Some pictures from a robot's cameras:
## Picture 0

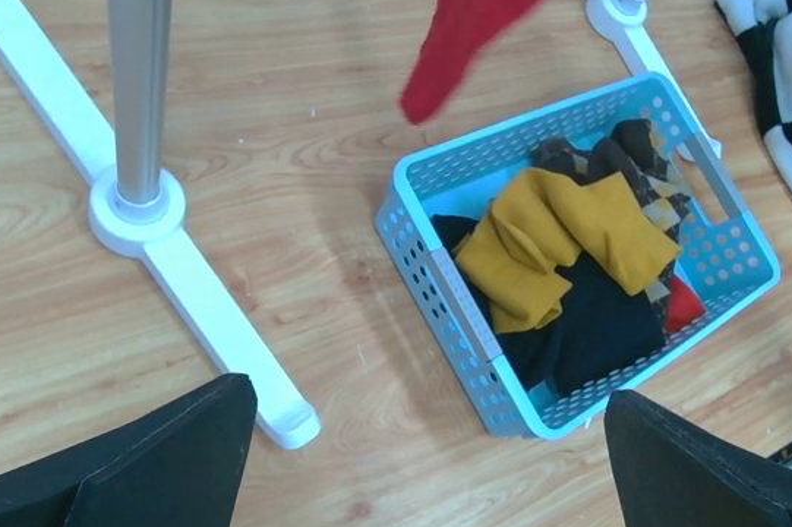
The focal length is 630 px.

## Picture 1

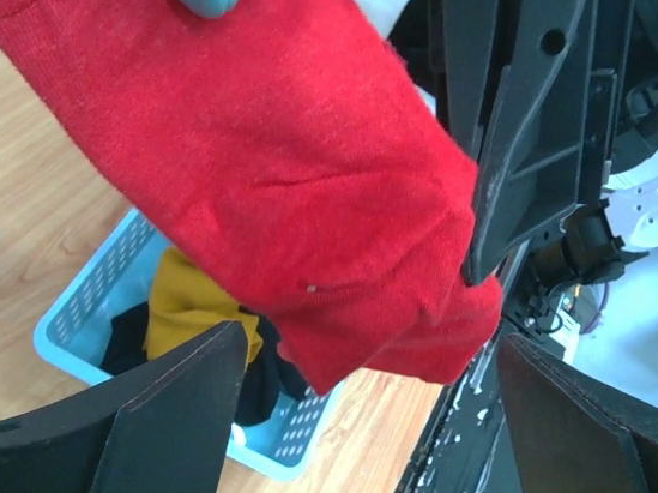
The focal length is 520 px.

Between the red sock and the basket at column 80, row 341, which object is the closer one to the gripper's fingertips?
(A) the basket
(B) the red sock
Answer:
B
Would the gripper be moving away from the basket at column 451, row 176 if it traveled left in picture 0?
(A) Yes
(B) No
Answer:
A
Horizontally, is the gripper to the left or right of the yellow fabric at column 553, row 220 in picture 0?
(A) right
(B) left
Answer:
B
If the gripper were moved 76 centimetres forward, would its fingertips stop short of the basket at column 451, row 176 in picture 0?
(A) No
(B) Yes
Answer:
A
